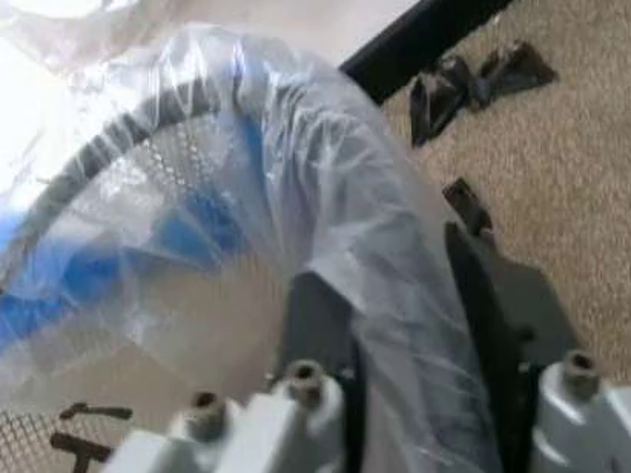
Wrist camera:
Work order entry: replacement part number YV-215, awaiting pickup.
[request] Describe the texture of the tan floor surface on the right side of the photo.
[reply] Fuzzy, speckled carpet-like pile
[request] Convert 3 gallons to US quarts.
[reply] 12 quarts
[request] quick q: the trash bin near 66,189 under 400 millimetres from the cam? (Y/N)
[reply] Y
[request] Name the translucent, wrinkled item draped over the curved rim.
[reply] A clear plastic bag liner
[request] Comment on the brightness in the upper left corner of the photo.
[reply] The upper left corner is very bright and washed out.
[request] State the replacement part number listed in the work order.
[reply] The replacement part number is YV-215.
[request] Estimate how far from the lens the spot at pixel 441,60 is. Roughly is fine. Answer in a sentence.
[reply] In this image, the depth of the spot at pixel 441,60 is roughly 462 millimetres.
